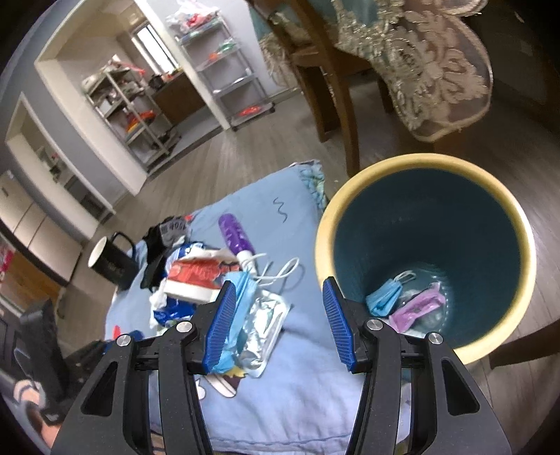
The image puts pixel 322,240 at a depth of 9.0 inches.
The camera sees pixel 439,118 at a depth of 7.5 inches.
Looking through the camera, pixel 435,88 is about 6.3 inches away.
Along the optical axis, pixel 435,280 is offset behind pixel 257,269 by 2.7 inches.
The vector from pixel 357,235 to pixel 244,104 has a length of 60.8 inches.
